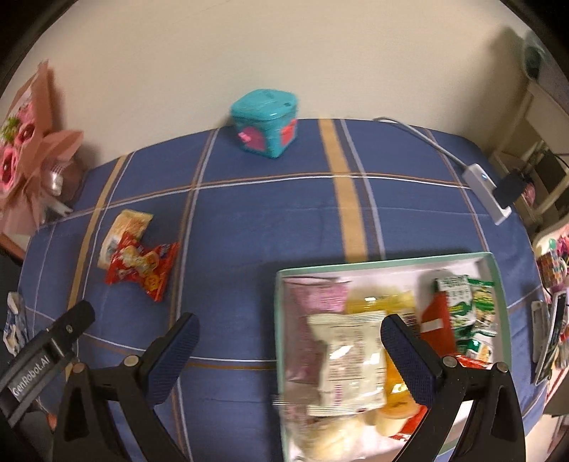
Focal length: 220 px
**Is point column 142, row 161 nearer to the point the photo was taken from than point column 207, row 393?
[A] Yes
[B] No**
B

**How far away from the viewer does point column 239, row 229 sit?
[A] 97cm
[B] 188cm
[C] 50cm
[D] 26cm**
D

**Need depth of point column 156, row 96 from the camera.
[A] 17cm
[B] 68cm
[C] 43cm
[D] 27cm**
D

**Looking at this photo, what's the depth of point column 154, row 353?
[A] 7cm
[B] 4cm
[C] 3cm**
A

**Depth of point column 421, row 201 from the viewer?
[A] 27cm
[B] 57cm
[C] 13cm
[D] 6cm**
A

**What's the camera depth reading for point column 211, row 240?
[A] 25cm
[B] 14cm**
A

